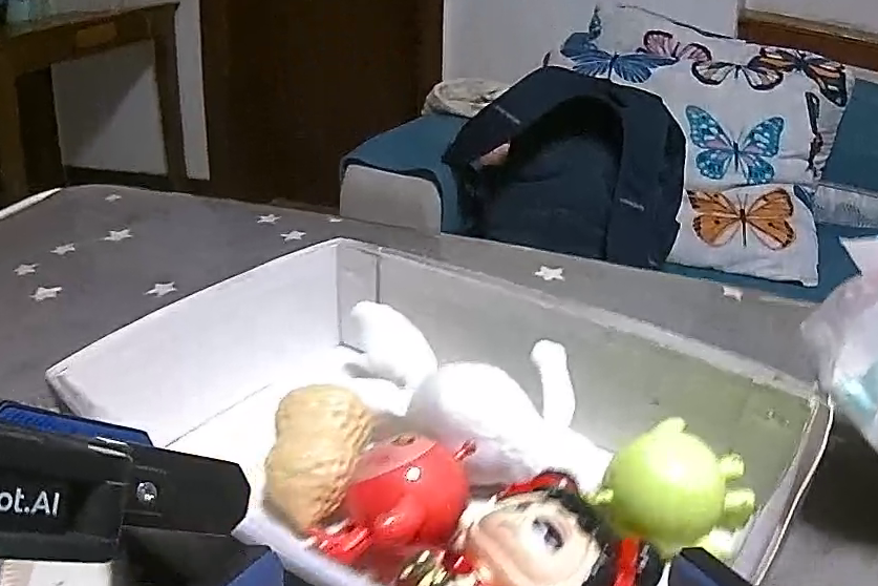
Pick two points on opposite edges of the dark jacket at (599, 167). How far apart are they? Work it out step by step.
Actual span ≈ 40.5 cm
Endpoints: (452, 142), (682, 181)
Span in pixels = √((682 - 452)² + (181 - 142)²) = 233 px
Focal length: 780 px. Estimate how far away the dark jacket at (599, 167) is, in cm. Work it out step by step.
Distance = focal length · actual span / span in pixels = 780 · 40.5 / 233 = 135.6 cm
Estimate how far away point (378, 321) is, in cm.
40.5
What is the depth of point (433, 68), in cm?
209.0
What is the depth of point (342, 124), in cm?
248.9
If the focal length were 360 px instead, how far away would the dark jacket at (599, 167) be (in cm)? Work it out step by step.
Distance = focal length · actual span / span in pixels = 360 · 40.5 / 233 = 62.6 cm
